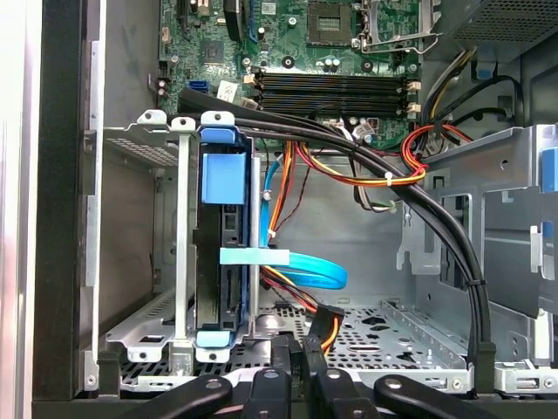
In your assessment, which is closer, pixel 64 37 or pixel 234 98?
pixel 64 37

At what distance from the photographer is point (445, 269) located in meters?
0.324

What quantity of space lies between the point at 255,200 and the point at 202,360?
0.088 meters

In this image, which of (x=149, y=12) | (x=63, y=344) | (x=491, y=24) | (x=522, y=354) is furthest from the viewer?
(x=149, y=12)

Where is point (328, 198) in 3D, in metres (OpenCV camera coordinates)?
(0.048, -0.014, 0.341)

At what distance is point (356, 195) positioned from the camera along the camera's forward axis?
0.284 meters

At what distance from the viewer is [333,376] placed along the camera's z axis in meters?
0.112

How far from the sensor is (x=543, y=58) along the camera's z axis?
1.022 feet

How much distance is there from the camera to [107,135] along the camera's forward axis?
0.624 feet

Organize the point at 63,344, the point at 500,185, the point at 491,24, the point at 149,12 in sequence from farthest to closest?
the point at 149,12, the point at 491,24, the point at 500,185, the point at 63,344

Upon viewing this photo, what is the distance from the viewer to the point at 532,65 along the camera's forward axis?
1.063 feet

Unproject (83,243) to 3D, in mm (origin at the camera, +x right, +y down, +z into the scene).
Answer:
(-95, 14, 165)

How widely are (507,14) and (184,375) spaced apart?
0.335 meters

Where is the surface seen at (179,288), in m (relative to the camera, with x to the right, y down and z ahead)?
(-0.053, 0.040, 0.182)

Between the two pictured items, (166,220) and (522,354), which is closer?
(522,354)

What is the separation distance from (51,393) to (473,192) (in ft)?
0.894

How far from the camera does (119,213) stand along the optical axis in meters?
0.249

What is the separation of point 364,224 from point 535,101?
0.196 meters

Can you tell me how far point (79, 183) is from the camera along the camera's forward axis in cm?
16.3

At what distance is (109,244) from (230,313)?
103 millimetres

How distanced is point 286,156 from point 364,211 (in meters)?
0.117

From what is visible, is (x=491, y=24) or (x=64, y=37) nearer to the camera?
(x=64, y=37)

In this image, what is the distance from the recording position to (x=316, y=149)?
330 mm
